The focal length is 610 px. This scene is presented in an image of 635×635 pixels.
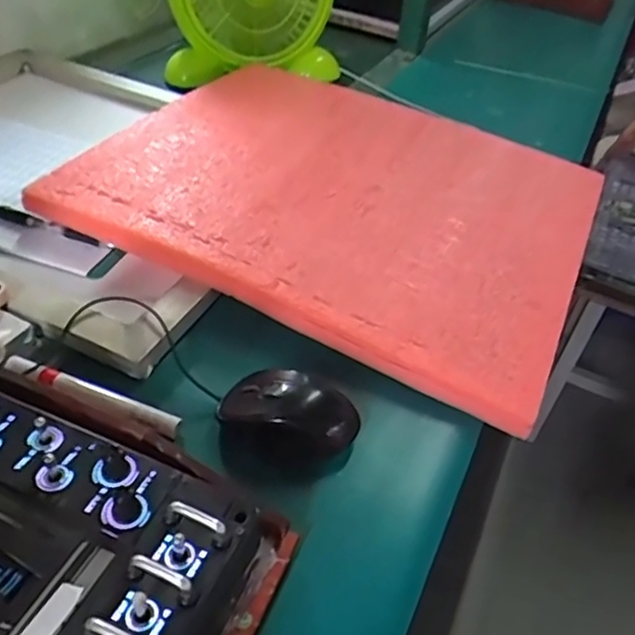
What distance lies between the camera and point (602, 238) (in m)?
1.026

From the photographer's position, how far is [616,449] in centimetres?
138.8

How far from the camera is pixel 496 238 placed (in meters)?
0.623

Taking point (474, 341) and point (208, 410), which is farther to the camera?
point (474, 341)

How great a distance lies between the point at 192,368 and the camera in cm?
46.9

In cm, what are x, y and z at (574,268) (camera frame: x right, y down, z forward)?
(24.9, -4.8, 59.4)

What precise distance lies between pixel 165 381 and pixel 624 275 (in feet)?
2.740

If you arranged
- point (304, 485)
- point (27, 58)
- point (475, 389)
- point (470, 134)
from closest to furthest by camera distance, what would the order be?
point (304, 485), point (475, 389), point (470, 134), point (27, 58)

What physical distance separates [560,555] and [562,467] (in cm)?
26.2

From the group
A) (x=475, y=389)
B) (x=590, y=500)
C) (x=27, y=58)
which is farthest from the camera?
(x=590, y=500)

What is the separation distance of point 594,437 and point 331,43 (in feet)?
3.352

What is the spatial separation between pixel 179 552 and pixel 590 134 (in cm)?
140.2

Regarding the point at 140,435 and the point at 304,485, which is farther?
the point at 304,485

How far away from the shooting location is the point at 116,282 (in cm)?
54.0

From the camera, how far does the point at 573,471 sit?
1.422 metres

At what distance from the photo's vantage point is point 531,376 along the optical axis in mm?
486

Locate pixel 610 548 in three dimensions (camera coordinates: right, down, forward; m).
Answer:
(0.726, 0.572, 1.514)

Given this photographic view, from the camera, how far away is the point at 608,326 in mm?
1388

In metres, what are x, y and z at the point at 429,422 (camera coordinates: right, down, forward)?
(0.089, 0.084, 0.488)

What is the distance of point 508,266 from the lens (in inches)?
23.29

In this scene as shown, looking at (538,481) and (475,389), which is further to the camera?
(538,481)

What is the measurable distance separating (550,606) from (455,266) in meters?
1.334

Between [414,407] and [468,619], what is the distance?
4.332 feet
